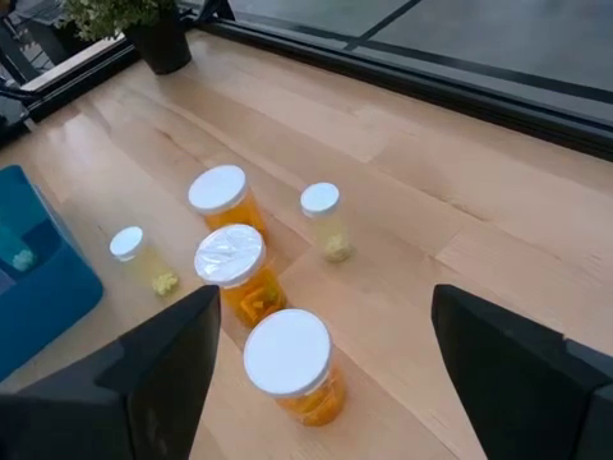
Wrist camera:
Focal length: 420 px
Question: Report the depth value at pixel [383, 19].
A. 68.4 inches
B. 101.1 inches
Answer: B

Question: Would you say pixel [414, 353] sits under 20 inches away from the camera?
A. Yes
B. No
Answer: A

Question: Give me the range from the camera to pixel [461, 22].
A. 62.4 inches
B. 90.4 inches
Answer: B

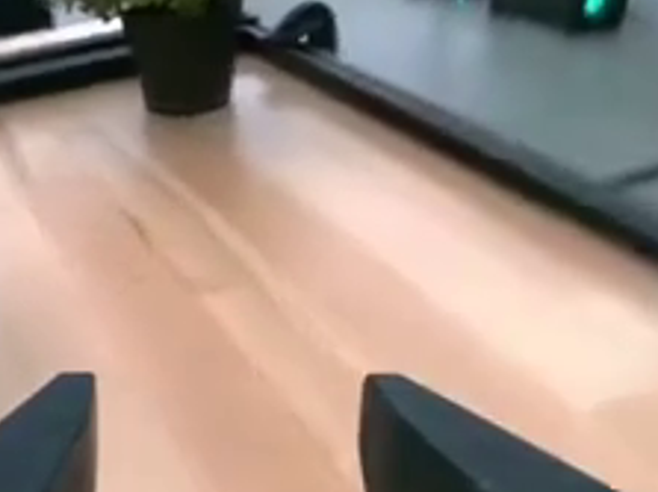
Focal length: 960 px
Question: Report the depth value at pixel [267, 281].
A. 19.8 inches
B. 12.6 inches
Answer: A

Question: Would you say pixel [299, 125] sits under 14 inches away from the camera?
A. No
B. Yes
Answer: A

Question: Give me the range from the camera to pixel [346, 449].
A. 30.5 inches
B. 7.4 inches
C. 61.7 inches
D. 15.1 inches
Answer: D

